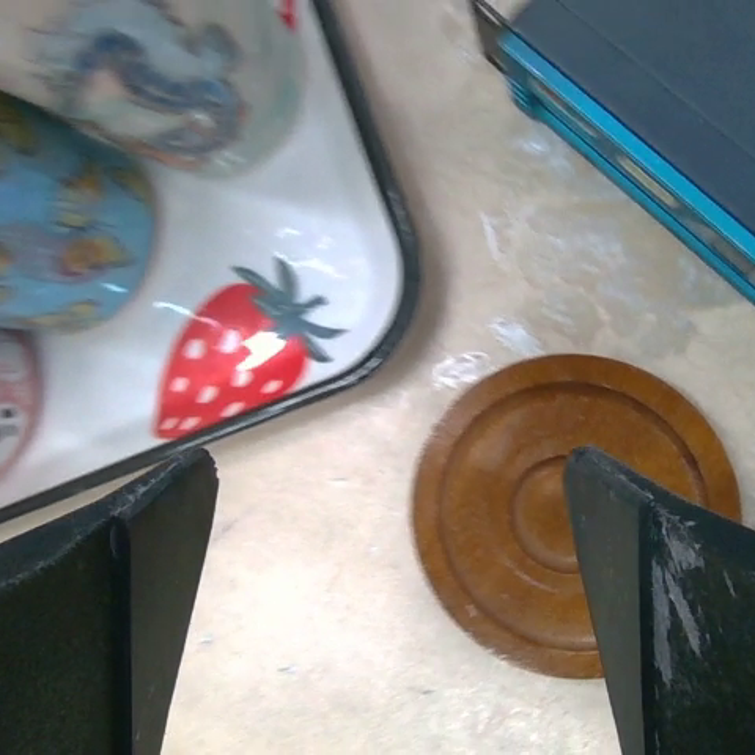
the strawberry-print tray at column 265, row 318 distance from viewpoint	272 mm
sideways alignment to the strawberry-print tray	51 mm to the left
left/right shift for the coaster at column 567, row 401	60 mm to the right
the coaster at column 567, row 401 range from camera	236 mm
